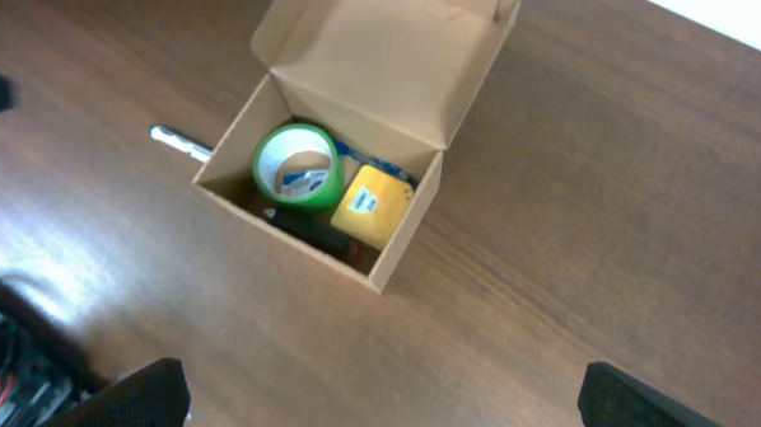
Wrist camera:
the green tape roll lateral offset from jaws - Left: 4 inches.
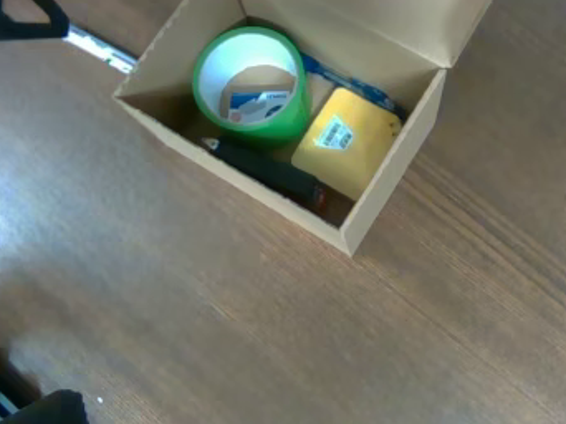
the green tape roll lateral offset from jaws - Left: 3 inches.
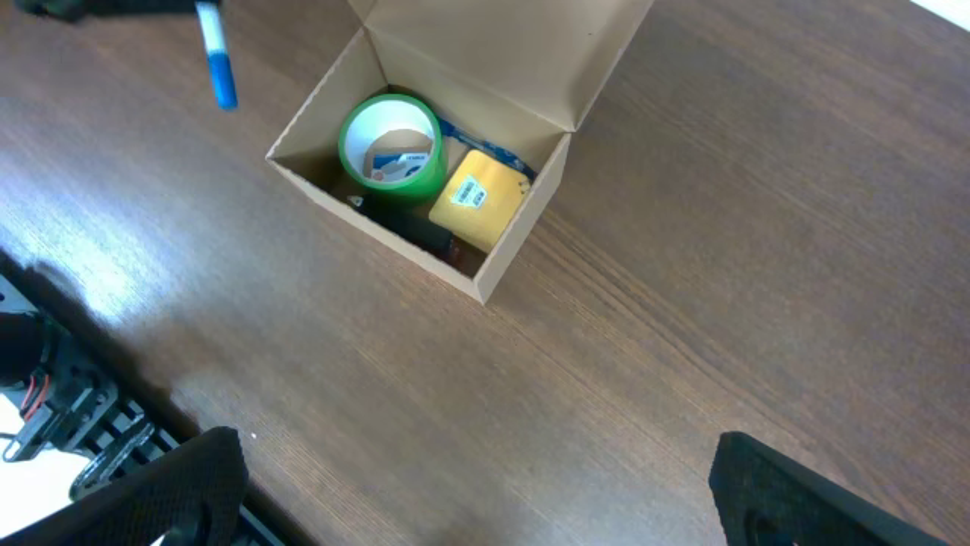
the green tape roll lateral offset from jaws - Left: 3 inches.
